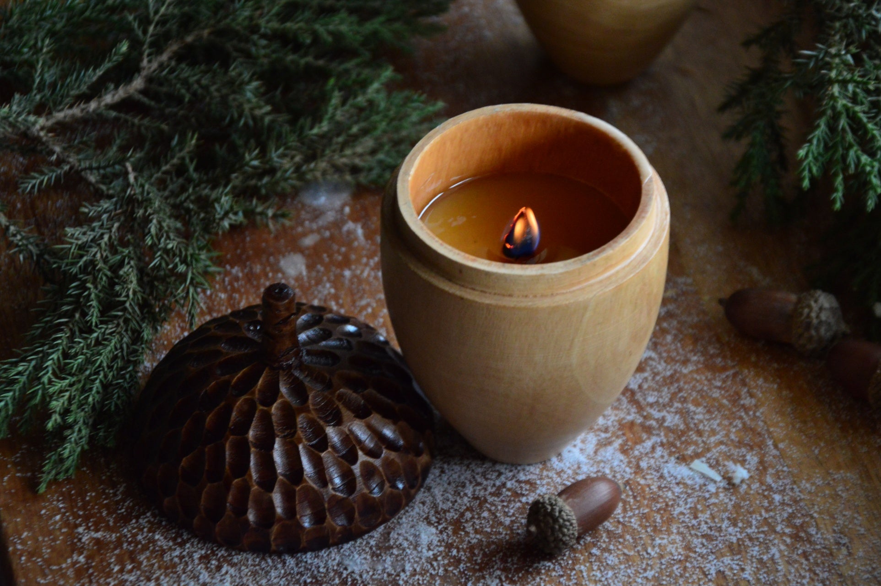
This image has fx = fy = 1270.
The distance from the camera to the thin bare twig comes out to 50.1 cm.
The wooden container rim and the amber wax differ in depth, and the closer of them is the wooden container rim.
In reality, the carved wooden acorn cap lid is 9.0 cm wide.
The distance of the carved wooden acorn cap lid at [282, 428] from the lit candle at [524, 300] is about 8.8 cm.
